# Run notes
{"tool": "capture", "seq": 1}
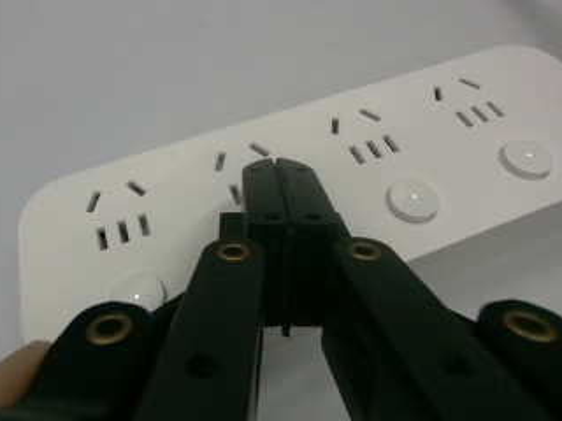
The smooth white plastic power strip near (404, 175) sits 13 cm from the camera.
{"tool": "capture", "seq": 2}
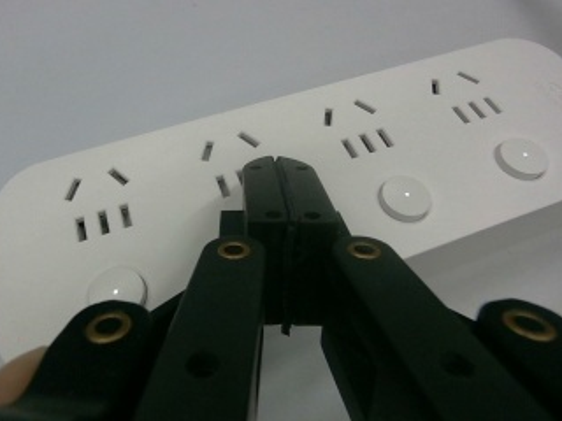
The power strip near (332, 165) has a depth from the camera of 12 cm.
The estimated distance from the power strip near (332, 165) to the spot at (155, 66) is 12 cm.
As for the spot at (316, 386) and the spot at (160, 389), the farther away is the spot at (316, 386).
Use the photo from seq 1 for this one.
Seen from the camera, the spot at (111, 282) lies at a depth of 10 cm.
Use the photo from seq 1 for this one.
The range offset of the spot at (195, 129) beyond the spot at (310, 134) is 4 cm.
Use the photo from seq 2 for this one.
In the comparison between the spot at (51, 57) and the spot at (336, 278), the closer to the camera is the spot at (336, 278).
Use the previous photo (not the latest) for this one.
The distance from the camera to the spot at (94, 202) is 12 cm.
